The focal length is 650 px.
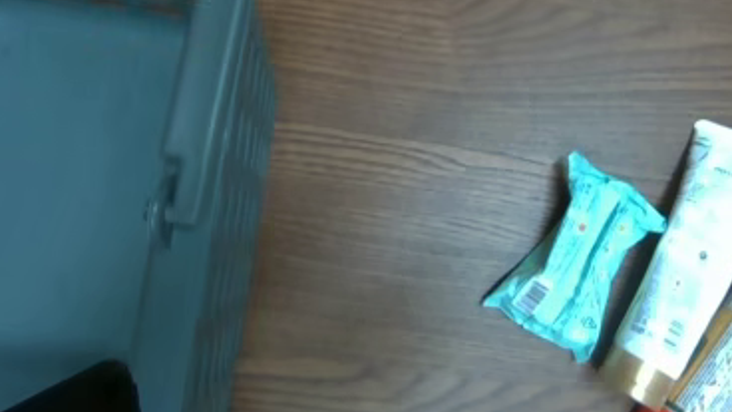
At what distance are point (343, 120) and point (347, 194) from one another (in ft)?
0.176

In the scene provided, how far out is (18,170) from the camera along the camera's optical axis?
18.59 inches

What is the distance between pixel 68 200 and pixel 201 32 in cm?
31.3

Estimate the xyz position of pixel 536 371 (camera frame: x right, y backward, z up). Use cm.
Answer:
(12.2, -45.5, -11.8)

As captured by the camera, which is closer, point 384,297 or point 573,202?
point 573,202

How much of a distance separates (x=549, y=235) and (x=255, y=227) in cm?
20.1

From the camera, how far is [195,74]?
19.7 centimetres

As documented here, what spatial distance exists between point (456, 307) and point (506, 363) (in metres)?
0.053

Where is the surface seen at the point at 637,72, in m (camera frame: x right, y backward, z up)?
(0.208, -0.466, 0.102)

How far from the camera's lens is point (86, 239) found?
46.6 centimetres

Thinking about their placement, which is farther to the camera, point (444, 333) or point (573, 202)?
point (444, 333)

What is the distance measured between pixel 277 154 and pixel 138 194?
0.311 ft

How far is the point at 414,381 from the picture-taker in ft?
1.511

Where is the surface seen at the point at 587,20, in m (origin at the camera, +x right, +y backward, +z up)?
(0.170, -0.471, 0.142)

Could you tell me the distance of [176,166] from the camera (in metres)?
0.198

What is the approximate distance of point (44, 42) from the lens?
0.477 m

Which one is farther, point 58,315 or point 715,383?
point 58,315

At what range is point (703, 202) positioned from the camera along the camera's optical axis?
1.396 feet

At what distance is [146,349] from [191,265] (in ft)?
0.093

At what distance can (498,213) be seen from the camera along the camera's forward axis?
1.525 ft

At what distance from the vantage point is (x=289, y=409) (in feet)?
1.522
